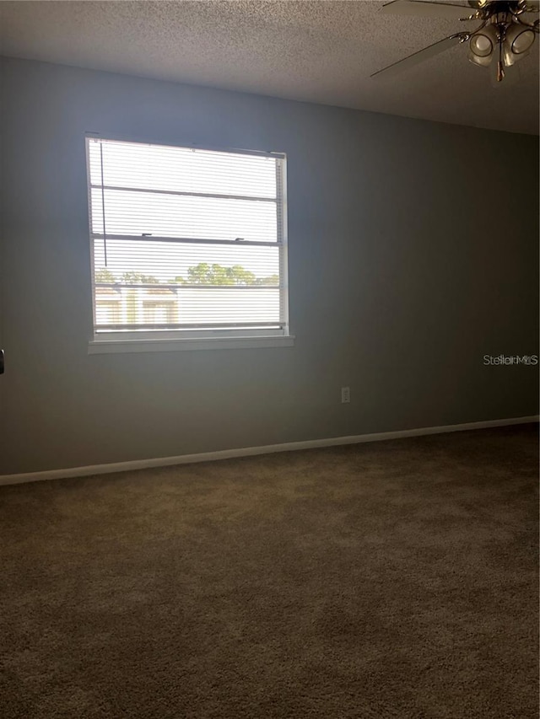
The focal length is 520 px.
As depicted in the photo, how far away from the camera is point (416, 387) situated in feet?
13.8

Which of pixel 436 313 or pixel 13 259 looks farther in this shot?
pixel 436 313

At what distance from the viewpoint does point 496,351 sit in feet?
14.9

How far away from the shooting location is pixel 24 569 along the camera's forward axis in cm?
207

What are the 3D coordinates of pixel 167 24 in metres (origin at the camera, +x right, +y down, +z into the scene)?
(-0.52, -1.70, 2.62)

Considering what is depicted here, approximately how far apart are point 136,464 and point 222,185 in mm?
1986

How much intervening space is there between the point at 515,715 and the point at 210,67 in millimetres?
3360

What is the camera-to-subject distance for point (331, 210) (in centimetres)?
383

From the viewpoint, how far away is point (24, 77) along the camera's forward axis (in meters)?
2.99

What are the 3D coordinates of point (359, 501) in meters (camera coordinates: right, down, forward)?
(0.48, 0.76, 2.77)

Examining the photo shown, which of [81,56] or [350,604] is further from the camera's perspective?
[81,56]

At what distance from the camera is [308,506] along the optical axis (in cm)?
271

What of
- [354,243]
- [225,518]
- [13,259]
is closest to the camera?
[225,518]

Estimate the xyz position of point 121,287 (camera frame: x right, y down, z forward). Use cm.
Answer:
(-96, -46, 334)

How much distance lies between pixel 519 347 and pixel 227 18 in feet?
11.7

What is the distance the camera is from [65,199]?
313cm

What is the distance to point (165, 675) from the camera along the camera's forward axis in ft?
4.77

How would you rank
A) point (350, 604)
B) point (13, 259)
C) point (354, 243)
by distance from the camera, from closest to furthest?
point (350, 604), point (13, 259), point (354, 243)

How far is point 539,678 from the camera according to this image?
4.67 ft

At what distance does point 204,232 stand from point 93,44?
1223 mm

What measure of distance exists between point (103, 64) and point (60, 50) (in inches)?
10.1

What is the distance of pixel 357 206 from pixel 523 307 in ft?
6.18

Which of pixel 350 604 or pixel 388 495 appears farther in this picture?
pixel 388 495
